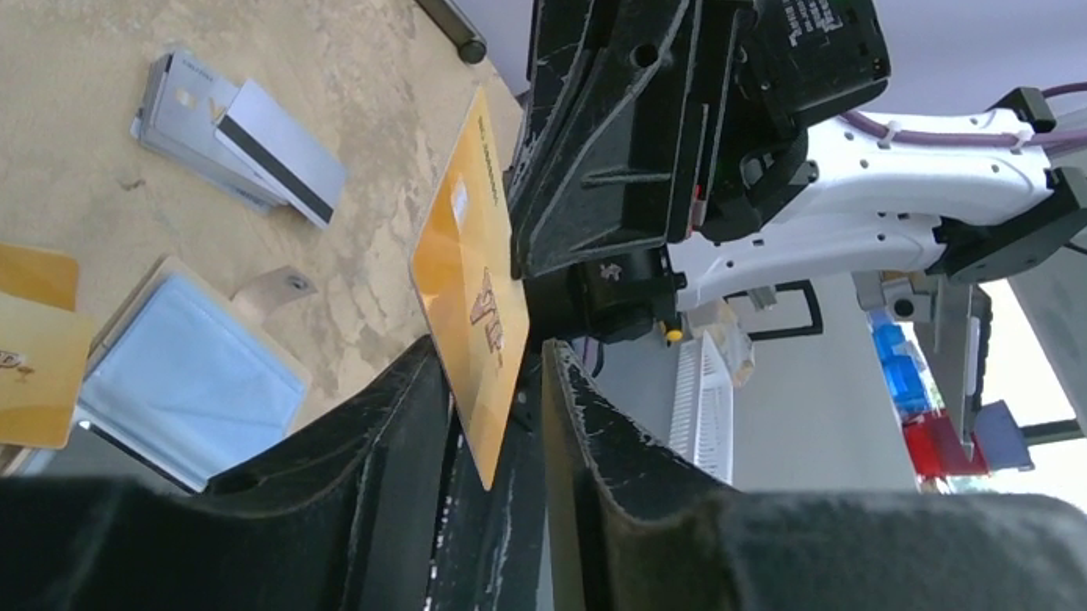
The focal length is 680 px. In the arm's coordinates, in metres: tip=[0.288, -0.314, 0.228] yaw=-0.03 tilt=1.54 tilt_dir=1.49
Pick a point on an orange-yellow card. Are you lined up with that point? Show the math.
Orange-yellow card: at (472, 296)
Where the gripper would land, going straight down: (23, 514)
Offset right in the picture: about -0.012 m (as if seen from straight overhead; perspective puts the point's pixel right of the landing spot)
Offset up in the picture: about 0.007 m
Picture right, in the arm's axes = (cos(yaw), sin(yaw)) = (cos(-0.03), sin(-0.03)) = (1.000, -0.030)
Picture up, in the arm's axes = (-sin(yaw), cos(yaw)) = (0.030, 1.000)
Move = offset right * picture right + offset up * picture up = -0.012 * (1.000, -0.030) + 0.007 * (0.030, 1.000) = (-0.012, 0.007) m
Target = tip + move = (0.288, -0.314) + (-0.012, 0.007) = (0.276, -0.307) m
Distance to move = sqrt((-0.012)^2 + 0.007^2) = 0.014 m
Lined up (within 0.02 m)? 0.014 < 0.02, so yes
